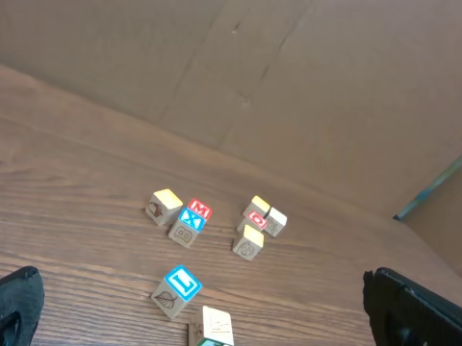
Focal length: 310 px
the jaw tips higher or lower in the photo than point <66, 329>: higher
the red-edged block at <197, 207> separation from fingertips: 30.9 cm
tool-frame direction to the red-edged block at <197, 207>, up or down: down
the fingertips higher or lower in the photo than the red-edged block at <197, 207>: lower
